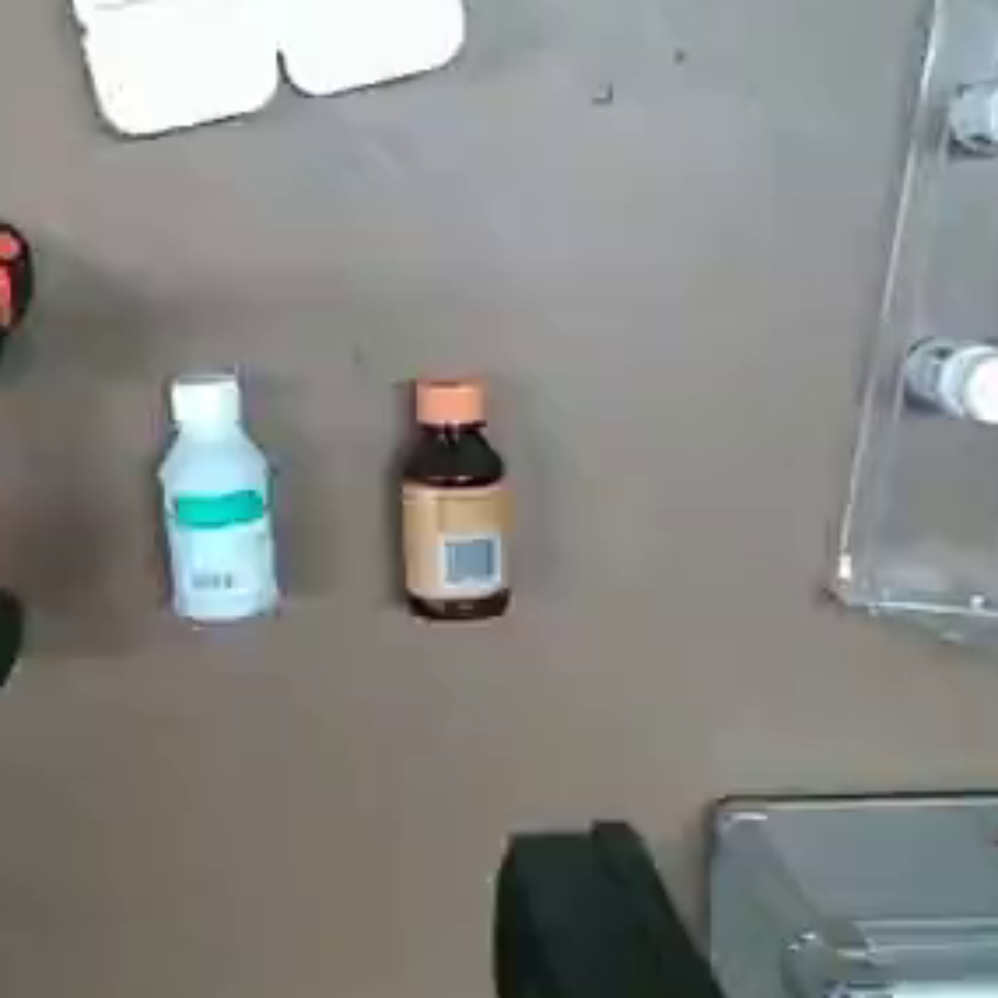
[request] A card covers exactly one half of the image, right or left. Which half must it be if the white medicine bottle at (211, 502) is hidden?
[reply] left
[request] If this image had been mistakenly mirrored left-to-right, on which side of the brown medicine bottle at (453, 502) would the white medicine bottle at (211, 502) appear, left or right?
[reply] right
